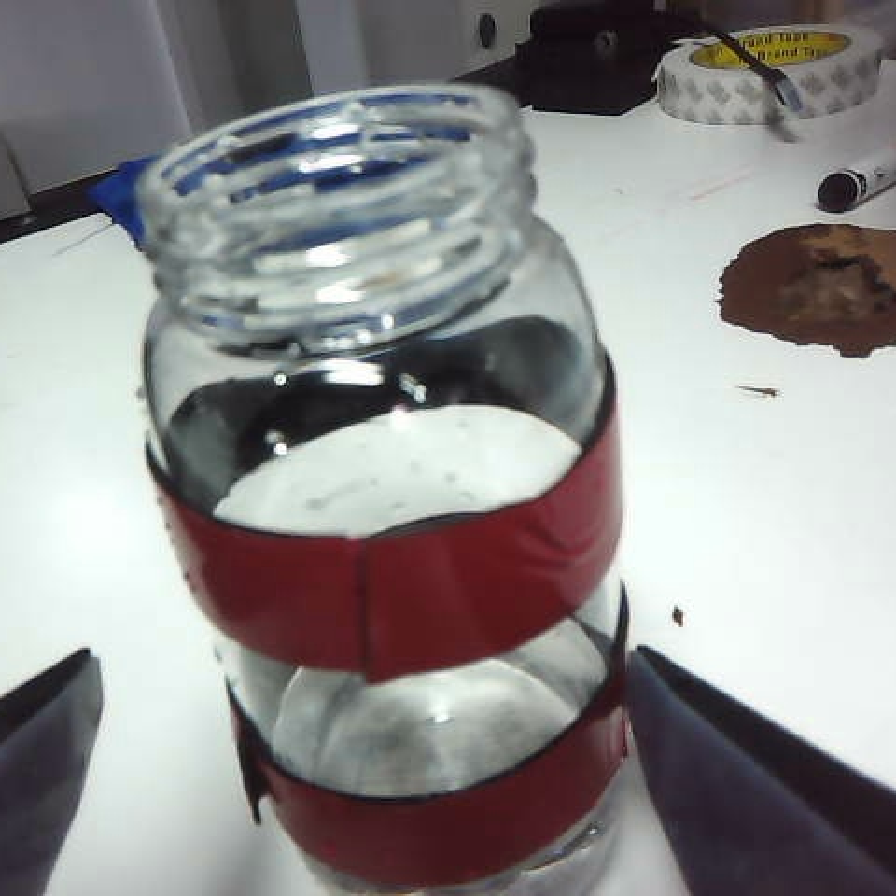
> How far in the gripper's pointing direction does the brown stain located at (848,288) lie beyond the fingertips? Answer in a sentence.
The along-axis distance from the fingertips to the brown stain located at (848,288) works out to 22.9 centimetres.
> how far is the brown stain located at (848,288) off the gripper centerline, left or right? Answer in a sentence.
Lining my fingers up with the brown stain located at (848,288) takes a sideways move of 18.2 centimetres to the right.
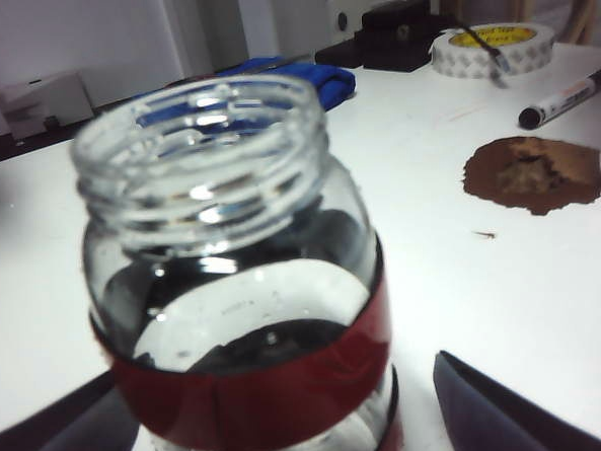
> How far in the gripper's pointing direction does the brown stain located at (536,174) lie beyond the fingertips? Answer in a sentence.
The along-axis distance from the fingertips to the brown stain located at (536,174) works out to 21.1 centimetres.
> how far is the brown stain located at (536,174) off the gripper centerline, left or right? Answer in a sentence.
Lining my fingers up with the brown stain located at (536,174) takes a sideways move of 16.4 centimetres to the right.
